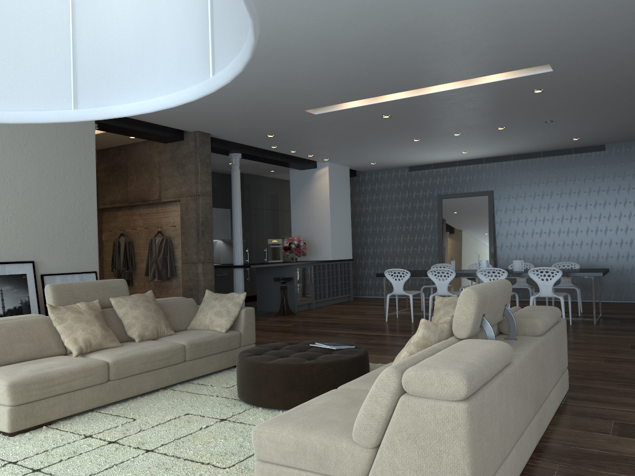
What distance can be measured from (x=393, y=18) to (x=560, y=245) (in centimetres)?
791

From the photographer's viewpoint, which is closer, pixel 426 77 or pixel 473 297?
pixel 473 297

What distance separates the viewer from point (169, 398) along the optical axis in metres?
4.36

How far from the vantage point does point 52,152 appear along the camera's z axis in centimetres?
621

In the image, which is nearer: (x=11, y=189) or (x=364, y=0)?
(x=364, y=0)

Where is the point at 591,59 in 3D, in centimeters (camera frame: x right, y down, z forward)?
(278, -181, 557)

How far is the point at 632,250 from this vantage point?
10.2 meters

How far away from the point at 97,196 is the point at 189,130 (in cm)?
242

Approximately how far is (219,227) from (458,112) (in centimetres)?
664

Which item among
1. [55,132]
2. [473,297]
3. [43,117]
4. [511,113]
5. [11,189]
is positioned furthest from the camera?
[511,113]

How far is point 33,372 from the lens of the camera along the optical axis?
3733 mm

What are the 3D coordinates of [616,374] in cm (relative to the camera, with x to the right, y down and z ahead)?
(257, 118, 474)

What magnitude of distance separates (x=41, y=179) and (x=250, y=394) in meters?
3.75

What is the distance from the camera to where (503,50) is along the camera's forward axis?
523 cm

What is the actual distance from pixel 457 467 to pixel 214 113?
6.10 m

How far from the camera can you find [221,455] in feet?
10.2

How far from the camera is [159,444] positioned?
10.8ft

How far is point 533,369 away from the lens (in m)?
2.98

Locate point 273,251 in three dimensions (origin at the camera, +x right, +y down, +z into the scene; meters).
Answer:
(-1.08, 0.33, 13.59)

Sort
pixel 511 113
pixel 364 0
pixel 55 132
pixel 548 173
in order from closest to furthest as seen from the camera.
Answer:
pixel 364 0, pixel 55 132, pixel 511 113, pixel 548 173

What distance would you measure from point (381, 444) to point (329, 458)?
252 mm

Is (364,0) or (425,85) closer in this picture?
(364,0)

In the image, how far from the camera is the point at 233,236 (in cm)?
962
